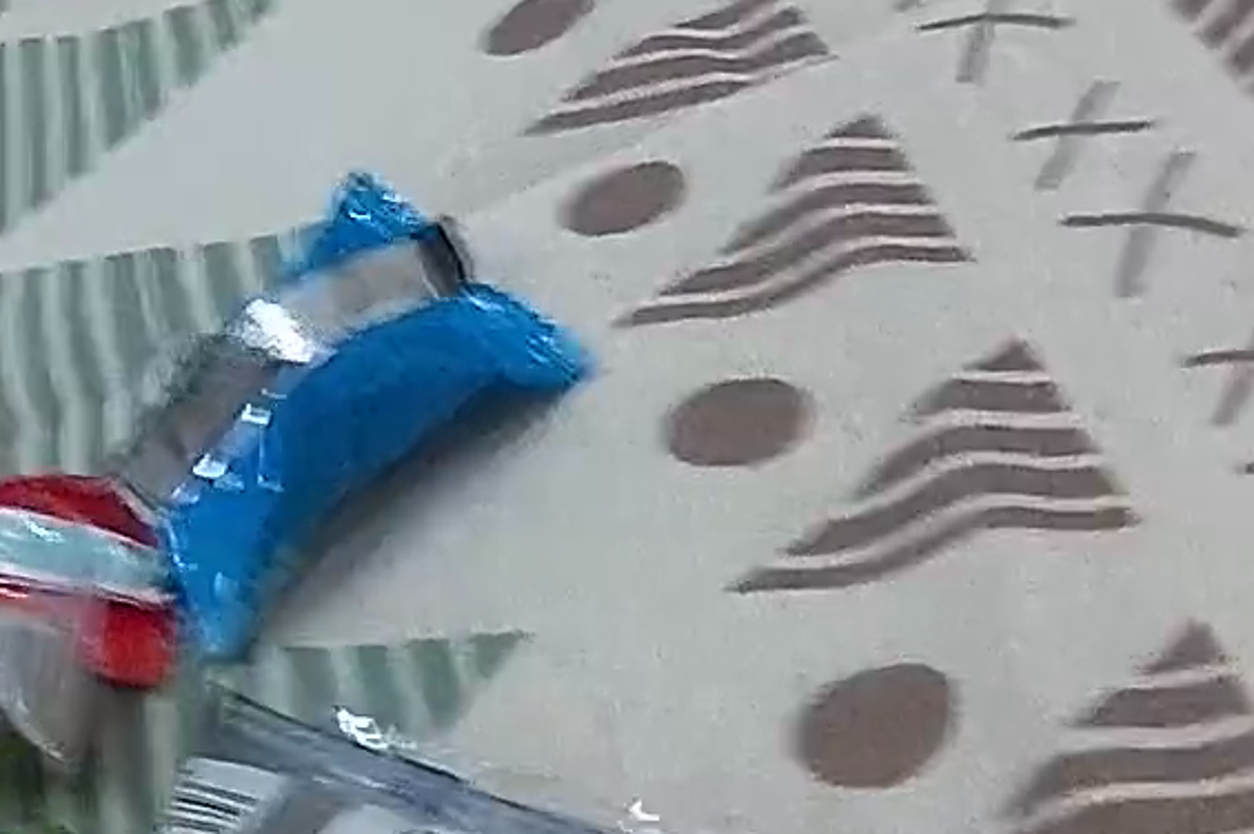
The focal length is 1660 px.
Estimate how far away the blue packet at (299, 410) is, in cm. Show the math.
True size ≈ 5.2 cm
Endpoints: (158, 525), (469, 273)
Size in pixels = sqrt((469 - 158)^2 + (525 - 273)^2) = 400 px
Depth = focal length * true size / size in pixels = 1660 * 5.2 / 400 = 21.6 cm
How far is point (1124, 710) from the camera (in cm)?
15.6
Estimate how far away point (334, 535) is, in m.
0.216
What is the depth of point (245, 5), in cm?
30.5
